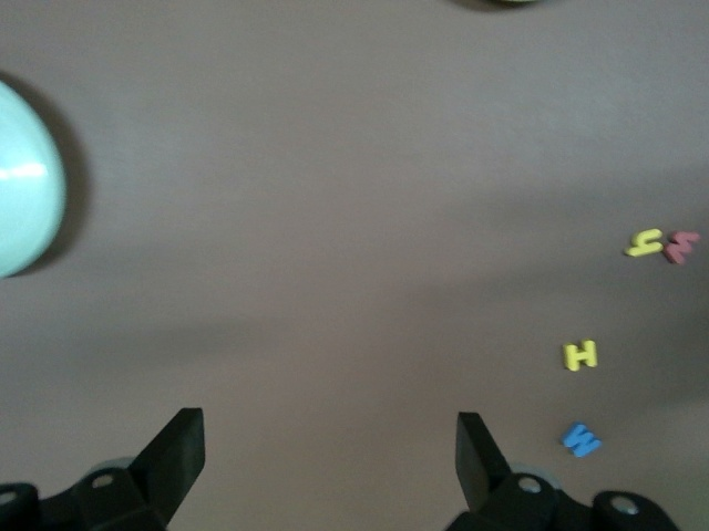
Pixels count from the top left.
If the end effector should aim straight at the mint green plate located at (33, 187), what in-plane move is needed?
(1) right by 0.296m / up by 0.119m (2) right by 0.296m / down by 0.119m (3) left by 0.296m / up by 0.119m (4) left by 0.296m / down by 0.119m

(3) left by 0.296m / up by 0.119m

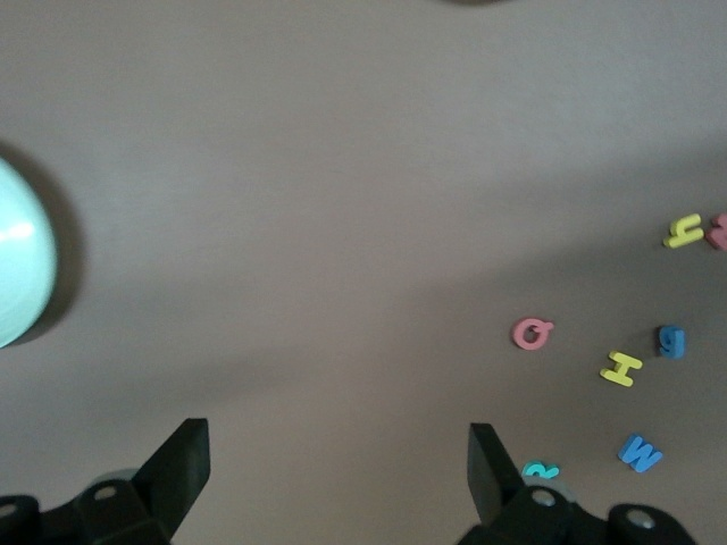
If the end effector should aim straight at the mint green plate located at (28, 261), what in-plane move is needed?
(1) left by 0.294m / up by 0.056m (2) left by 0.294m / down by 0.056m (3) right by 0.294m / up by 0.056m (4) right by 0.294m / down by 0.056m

(1) left by 0.294m / up by 0.056m

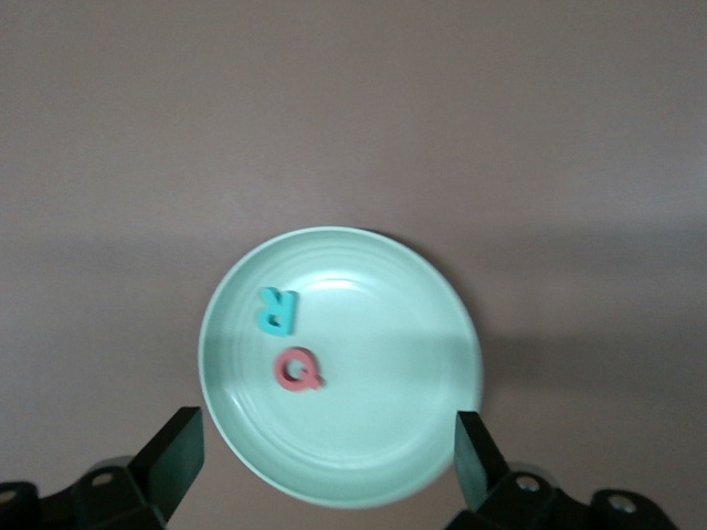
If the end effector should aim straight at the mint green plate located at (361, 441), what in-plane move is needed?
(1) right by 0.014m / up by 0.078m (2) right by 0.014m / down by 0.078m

(2) right by 0.014m / down by 0.078m

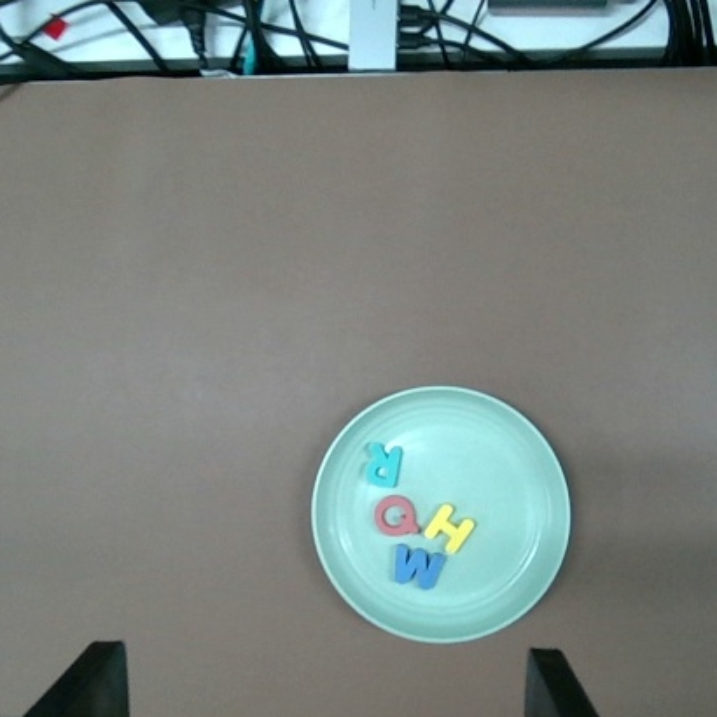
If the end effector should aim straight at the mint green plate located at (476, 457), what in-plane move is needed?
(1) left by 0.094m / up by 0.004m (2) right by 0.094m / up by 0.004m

(2) right by 0.094m / up by 0.004m

